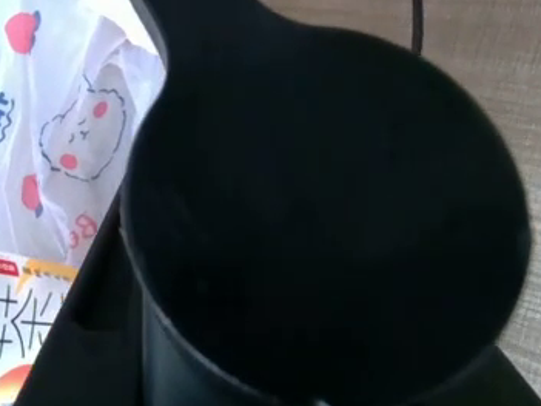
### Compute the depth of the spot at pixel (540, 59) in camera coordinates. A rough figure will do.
About 253 millimeters

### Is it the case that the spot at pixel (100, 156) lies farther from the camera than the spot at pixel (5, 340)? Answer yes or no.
Yes

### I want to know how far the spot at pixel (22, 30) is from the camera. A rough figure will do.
About 300 millimeters

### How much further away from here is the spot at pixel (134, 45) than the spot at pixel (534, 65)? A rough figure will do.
About 72 millimeters

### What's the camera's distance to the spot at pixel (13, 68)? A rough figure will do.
About 305 millimeters

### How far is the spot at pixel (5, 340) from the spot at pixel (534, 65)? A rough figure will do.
About 263 millimeters

